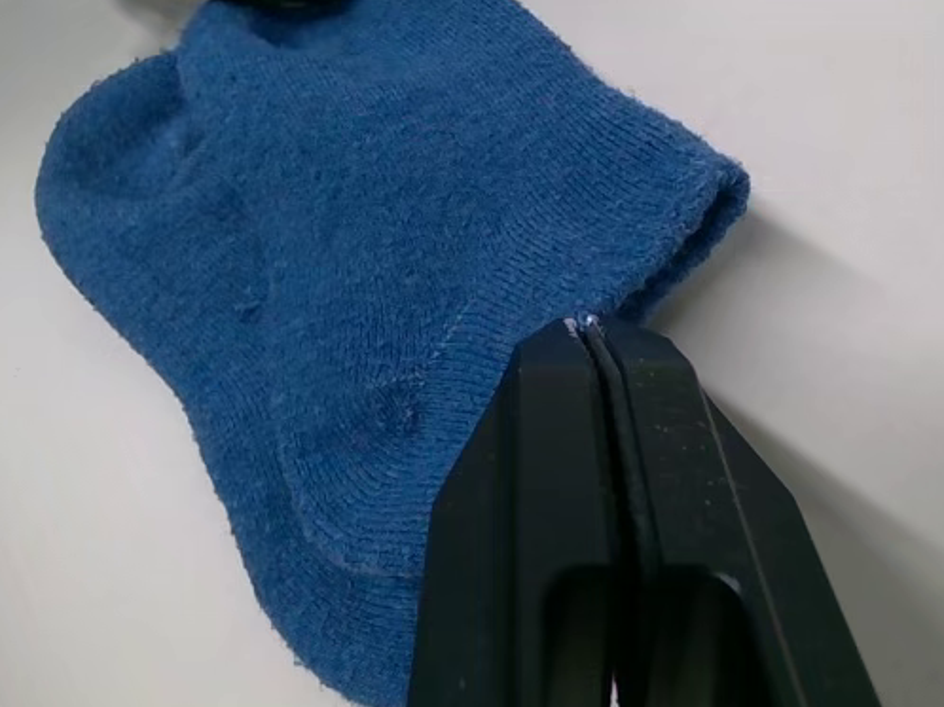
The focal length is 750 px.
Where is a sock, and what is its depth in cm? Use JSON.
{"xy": [326, 211], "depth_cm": 13.9}
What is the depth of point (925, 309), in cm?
12.2
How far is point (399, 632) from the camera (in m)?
0.100
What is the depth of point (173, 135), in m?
0.181
